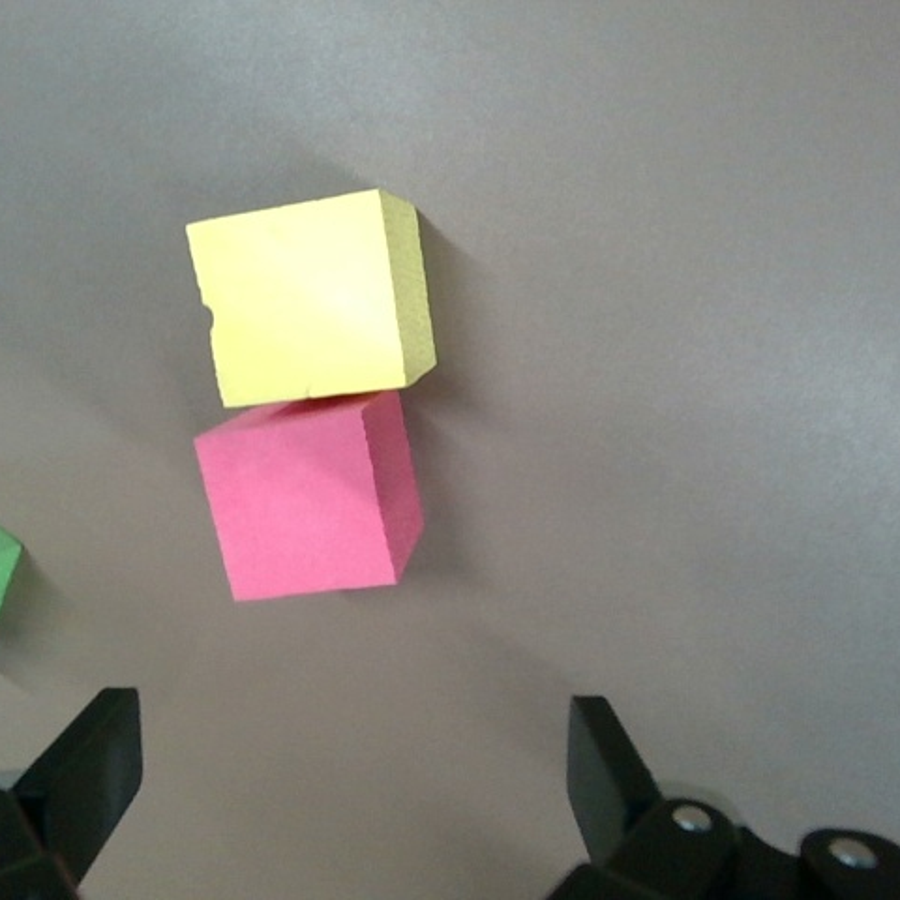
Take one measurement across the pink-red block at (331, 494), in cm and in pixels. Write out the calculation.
Physical size ≈ 7.6 cm
Edges: (210, 509), (415, 485)
Size in the image = √((415 - 210)² + (509 - 485)²) = 206 px
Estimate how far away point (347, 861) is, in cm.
34.5
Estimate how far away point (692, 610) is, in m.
0.281
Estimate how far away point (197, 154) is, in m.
0.277
